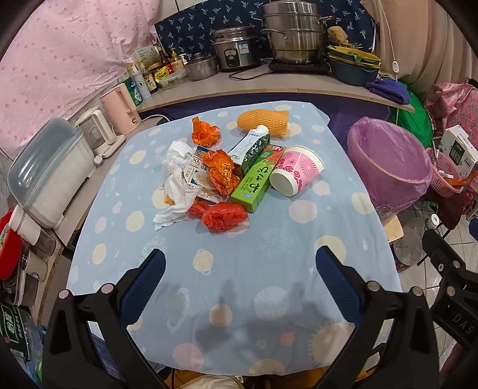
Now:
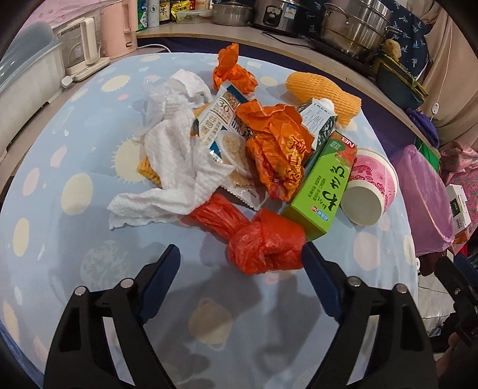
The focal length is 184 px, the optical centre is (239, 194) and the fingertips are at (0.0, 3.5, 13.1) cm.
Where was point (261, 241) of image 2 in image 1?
[211, 212]
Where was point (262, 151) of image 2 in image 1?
[213, 176]
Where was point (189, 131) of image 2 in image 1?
[180, 177]
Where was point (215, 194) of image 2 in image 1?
[199, 201]
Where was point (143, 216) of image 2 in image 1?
[170, 219]
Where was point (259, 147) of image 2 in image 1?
[211, 174]
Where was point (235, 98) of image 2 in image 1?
[202, 152]
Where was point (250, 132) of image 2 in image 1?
[209, 168]
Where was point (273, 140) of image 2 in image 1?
[216, 169]
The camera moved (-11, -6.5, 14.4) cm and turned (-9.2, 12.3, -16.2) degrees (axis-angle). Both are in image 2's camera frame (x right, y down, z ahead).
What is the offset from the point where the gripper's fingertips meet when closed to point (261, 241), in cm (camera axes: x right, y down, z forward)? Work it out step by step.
Match in image 1: (211, 212)
Lens distortion: small
With the camera's turn undone = (211, 212) rotated by (9.2, -12.3, 16.2) degrees = (169, 168)
Parallax in x = 169 - 261 = -92 px
Pixels from centre = 169 - 239 = -70 px
Depth = (focal length · move right - pixels from centre · move ahead) / parallax = (184 · (-11) - (-70) · 14.4) / (-92) = (-2024 - (-1008)) / (-92) = -1016 / (-92) = 11.0 cm
Right of the camera = (x - centre x) · depth / focal length = (261 - 239) · 11.0 / 184 = 1.3 cm
Down from the camera = (y - centre y) · depth / focal length = (241 - 194) · 11.0 / 184 = 2.8 cm
From the fingertips = (right, down, depth) - fingertips = (1.3, 2.8, 11.0) - (0.0, 3.5, 13.1) = (1.3, -0.7, -2.1) cm
If I closed now, would that point be between the fingertips? maybe
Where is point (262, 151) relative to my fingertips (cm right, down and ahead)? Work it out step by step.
Match in image 1: (213, 176)
Lens distortion: small
With the camera's turn undone = (213, 176) rotated by (9.2, -12.3, 16.2) degrees = (181, 131)
Parallax in x = 181 - 262 = -81 px
Pixels from centre = 181 - 239 = -58 px
Depth = (focal length · move right - pixels from centre · move ahead) / parallax = (184 · (-11) - (-58) · 14.4) / (-81) = (-2024 - (-835.2)) / (-81) = -1188.8 / (-81) = 14.7 cm
Right of the camera = (x - centre x) · depth / focal length = (262 - 239) · 14.7 / 184 = 1.8 cm
Down from the camera = (y - centre y) · depth / focal length = (151 - 194) · 14.7 / 184 = -3.4 cm
From the fingertips = (right, down, depth) - fingertips = (1.8, -3.4, 14.7) - (0.0, 3.5, 13.1) = (1.8, -6.9, 1.6) cm
If I closed now, would that point be between the fingertips? no
